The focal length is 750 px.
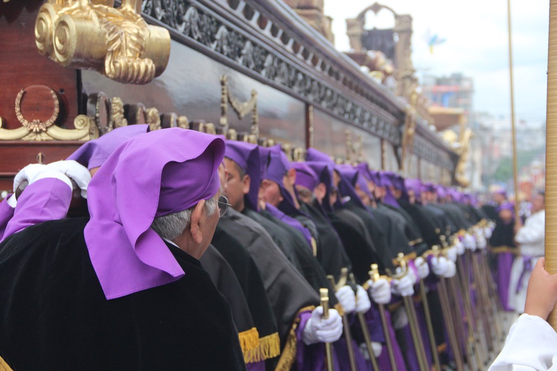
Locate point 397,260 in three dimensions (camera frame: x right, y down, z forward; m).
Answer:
(1.13, 0.71, 7.13)

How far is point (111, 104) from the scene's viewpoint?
3637 millimetres

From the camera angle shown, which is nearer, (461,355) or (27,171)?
(27,171)

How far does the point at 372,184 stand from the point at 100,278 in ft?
22.3

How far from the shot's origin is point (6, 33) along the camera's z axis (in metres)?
3.59

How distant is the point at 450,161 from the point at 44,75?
25.1 meters

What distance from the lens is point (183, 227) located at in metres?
2.17

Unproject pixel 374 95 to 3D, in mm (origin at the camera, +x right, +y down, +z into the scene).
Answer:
(1481, -1390, 11625)

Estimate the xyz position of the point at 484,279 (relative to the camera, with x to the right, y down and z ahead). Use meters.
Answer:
(4.02, 1.83, 14.70)

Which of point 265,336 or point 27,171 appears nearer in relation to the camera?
point 27,171

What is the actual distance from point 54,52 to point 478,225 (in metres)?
13.8

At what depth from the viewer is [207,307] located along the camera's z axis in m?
2.09

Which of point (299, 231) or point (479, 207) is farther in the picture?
point (479, 207)

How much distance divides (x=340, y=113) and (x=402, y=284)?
337 cm

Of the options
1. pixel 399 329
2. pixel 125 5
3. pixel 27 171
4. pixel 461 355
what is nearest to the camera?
pixel 27 171

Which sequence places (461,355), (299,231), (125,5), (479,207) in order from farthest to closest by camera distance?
(479,207)
(461,355)
(299,231)
(125,5)

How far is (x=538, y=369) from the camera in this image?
192 cm

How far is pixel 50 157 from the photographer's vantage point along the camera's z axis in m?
3.46

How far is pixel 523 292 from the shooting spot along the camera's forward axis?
1221cm

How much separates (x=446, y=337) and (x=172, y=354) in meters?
7.87

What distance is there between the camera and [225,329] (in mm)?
2109

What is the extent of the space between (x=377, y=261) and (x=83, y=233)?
440 centimetres

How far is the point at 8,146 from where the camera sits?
348cm
